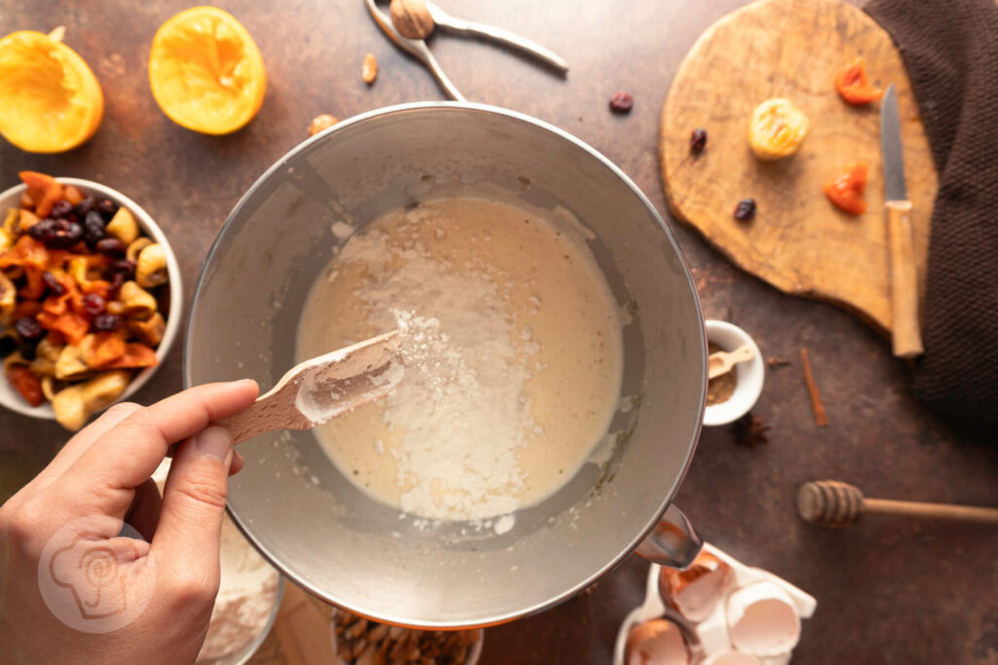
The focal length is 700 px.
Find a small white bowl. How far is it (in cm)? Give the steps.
Pixel: (742, 371)
Endpoints: (735, 325), (736, 420)
Apparent span = sqrt((736 - 735)**2 + (420 - 325)**2) = 95 px
Physical span ~ 5.5 cm
Distance from the camera = focal length * physical span / apparent span = 700 * 5.5 / 95 = 40.5 cm
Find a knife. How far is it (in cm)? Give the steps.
Pixel: (899, 236)
Endpoints: (888, 86), (908, 357)
Apparent span = sqrt((908 - 888)**2 + (357 - 86)**2) = 272 px
Physical span ~ 16.3 cm
Distance from the camera = focal length * physical span / apparent span = 700 * 16.3 / 272 = 41.9 cm
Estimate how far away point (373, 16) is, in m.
0.430
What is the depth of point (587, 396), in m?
0.393
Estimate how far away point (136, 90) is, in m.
0.431
